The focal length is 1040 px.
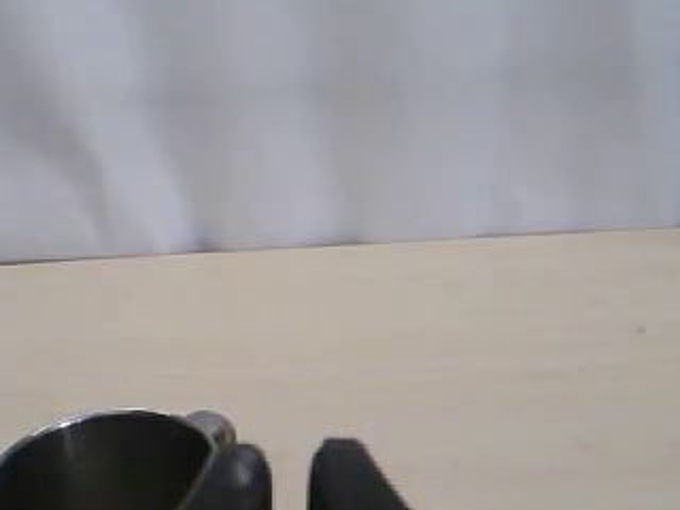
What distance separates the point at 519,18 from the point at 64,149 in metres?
0.302

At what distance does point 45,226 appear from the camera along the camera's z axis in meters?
0.713

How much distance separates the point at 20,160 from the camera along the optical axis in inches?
27.10

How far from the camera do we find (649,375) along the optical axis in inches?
22.16

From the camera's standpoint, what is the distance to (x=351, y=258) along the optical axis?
71.0 cm

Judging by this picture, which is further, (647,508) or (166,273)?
(166,273)

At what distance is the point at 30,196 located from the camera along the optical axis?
0.702m

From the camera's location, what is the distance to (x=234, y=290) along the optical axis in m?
0.673

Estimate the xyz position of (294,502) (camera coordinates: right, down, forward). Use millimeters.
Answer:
(-21, 112, 470)

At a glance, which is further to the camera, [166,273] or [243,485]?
[166,273]

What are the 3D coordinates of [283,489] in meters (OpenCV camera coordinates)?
(-0.026, 0.108, 0.479)

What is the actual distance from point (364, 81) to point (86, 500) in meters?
0.356

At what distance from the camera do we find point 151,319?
640 mm

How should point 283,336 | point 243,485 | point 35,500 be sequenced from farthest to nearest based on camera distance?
point 283,336 > point 35,500 > point 243,485

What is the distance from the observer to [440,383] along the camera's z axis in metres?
0.559

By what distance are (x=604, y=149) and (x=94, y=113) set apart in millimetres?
331

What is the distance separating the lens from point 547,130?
0.688 m

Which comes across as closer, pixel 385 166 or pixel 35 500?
pixel 35 500

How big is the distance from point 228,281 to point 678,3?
0.323 meters

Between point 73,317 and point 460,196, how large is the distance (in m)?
0.267

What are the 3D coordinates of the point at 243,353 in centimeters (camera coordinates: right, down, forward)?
(-5.5, 5.7, 59.7)

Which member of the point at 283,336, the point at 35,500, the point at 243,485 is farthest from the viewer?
the point at 283,336

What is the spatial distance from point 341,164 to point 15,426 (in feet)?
0.912
